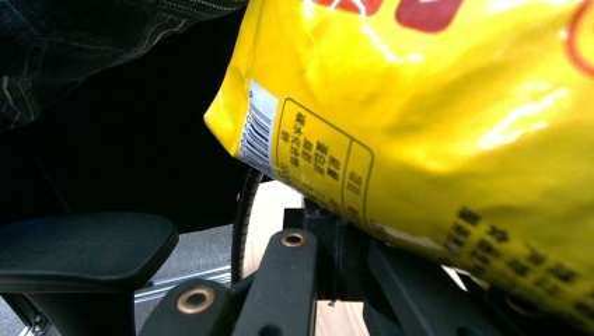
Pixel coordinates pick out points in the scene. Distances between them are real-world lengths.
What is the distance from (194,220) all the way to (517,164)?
3.925 feet

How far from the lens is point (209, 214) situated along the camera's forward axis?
1.157m

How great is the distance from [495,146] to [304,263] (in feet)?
0.142

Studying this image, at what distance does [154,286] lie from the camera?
1.180 meters

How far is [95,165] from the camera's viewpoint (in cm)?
80.3

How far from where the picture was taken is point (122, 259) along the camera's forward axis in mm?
263

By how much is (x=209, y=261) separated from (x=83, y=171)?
64.4cm

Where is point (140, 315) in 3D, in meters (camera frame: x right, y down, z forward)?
(-0.548, 0.521, 1.063)

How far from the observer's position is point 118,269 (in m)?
0.252

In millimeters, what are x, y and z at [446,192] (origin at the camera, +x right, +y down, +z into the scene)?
(33, 5, 66)

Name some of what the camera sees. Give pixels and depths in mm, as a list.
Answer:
- bag (433, 119): 58 mm
- black chair armrest (84, 245): 280 mm

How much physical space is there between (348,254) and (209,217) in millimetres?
1148

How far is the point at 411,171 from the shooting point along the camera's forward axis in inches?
2.74

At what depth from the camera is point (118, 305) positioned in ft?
0.984

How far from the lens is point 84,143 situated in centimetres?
76.9

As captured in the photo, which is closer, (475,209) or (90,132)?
(475,209)

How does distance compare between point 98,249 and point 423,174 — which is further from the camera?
point 98,249

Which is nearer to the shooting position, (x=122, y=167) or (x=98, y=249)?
(x=98, y=249)
